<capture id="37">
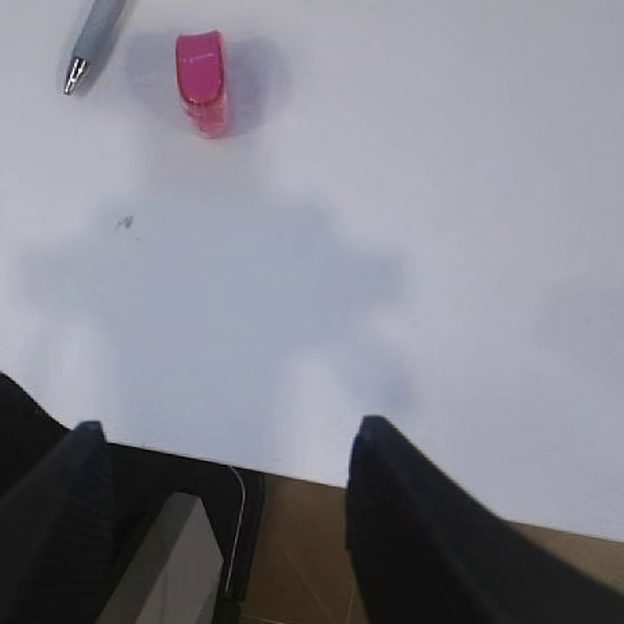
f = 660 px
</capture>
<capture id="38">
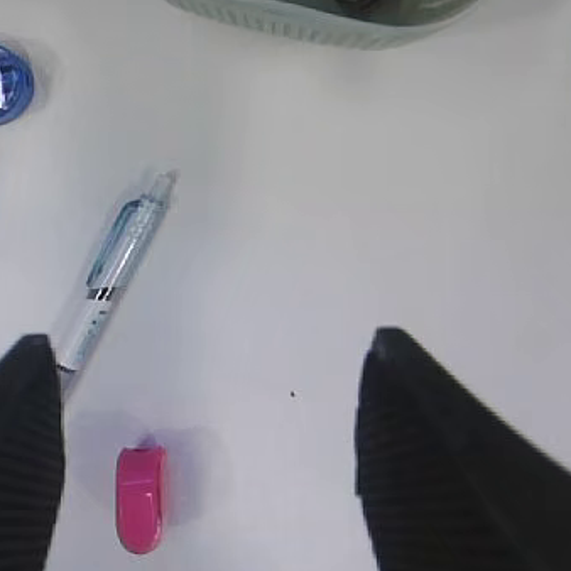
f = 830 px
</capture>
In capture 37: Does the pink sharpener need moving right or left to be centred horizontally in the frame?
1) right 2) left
1) right
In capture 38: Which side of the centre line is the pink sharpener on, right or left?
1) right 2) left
2) left
